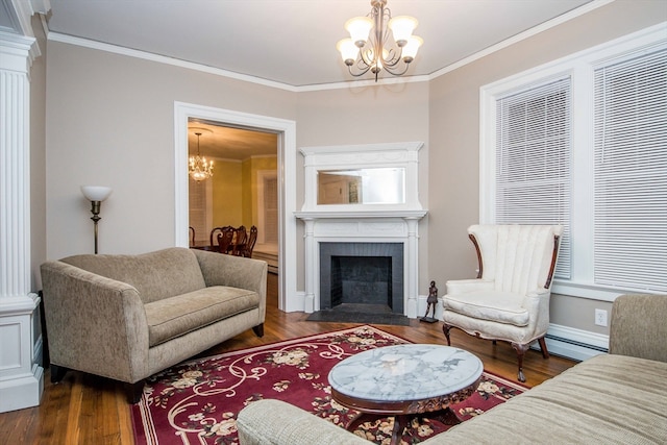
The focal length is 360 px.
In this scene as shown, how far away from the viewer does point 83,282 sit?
222 centimetres

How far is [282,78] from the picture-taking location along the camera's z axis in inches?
163

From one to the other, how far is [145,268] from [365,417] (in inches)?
88.9

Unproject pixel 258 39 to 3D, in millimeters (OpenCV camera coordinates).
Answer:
(-665, -1636, 3252)

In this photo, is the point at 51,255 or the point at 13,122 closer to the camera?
the point at 13,122

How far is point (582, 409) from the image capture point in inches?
46.4

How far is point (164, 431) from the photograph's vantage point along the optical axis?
6.07 feet

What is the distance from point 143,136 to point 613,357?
383 cm

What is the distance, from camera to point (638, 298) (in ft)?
5.68

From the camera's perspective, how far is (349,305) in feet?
14.7

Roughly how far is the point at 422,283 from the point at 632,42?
2.72m

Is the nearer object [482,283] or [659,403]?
[659,403]

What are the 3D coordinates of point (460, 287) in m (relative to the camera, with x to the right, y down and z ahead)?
(1.03, 0.53, 2.97)

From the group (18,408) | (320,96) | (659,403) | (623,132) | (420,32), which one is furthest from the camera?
(320,96)

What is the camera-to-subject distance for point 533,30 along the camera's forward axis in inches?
122

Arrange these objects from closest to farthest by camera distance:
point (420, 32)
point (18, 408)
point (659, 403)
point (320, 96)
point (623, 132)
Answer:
point (659, 403), point (18, 408), point (623, 132), point (420, 32), point (320, 96)

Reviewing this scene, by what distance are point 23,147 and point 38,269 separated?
1.04 m

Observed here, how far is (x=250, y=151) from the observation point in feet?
25.0

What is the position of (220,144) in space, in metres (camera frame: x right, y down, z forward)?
(-2.14, -1.48, 6.90)

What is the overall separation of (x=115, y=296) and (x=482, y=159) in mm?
3216

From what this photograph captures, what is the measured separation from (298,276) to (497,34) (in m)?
3.20

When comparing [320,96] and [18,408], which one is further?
[320,96]

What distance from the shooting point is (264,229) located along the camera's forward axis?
8000mm
